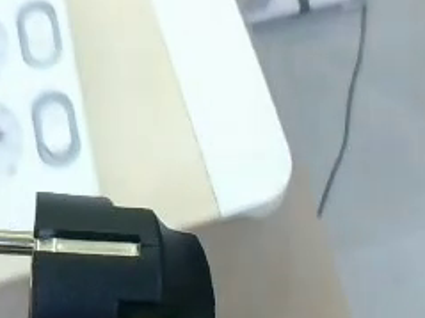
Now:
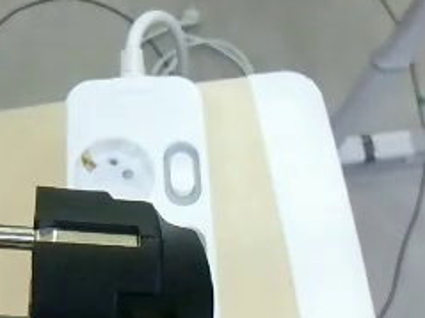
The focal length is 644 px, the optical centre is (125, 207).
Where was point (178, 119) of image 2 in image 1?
out of view
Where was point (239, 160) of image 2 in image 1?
out of view
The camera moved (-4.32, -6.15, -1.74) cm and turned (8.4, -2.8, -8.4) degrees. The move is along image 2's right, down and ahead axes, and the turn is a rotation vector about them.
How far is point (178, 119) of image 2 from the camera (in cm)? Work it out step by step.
In image 1: out of view, so can't triangulate
Depth ≈ 30.5 cm
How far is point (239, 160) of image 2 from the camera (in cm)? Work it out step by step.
In image 1: out of view, so can't triangulate
Depth ≈ 34.0 cm
